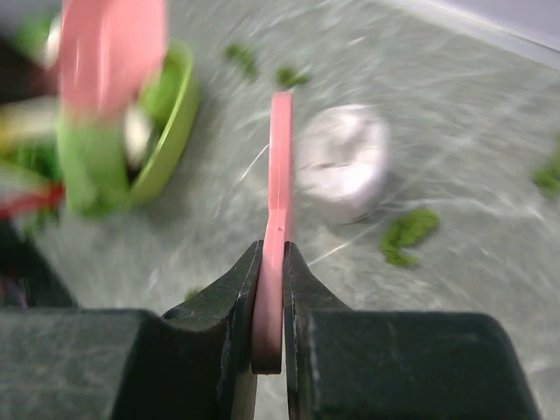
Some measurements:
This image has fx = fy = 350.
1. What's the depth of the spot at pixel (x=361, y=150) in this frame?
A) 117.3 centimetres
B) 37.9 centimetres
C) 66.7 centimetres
B
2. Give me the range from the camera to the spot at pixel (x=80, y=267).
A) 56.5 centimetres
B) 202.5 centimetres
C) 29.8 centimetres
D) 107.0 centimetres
A
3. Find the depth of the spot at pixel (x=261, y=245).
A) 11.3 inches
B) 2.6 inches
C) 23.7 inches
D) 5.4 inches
D
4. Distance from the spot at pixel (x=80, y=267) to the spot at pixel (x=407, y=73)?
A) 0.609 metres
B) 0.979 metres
A
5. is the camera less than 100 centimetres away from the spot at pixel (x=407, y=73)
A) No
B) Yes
B
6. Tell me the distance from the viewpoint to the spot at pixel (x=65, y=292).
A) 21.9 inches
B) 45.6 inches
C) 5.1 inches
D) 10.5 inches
A
